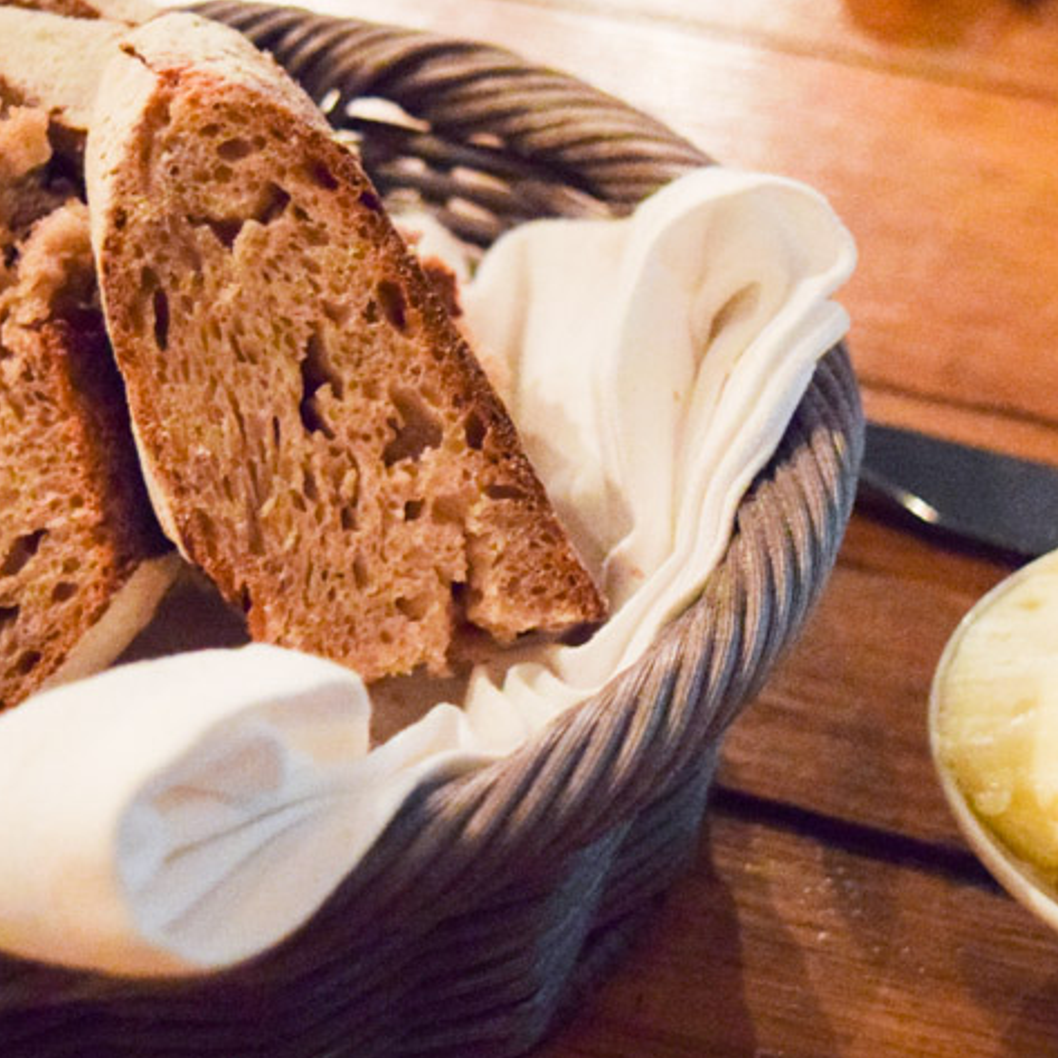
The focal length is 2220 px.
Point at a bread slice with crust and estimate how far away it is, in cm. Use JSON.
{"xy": [303, 372], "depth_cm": 29.9}
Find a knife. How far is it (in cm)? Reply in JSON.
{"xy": [992, 495], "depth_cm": 36.0}
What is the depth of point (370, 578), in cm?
29.2
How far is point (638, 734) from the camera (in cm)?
24.3
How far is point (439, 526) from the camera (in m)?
0.293
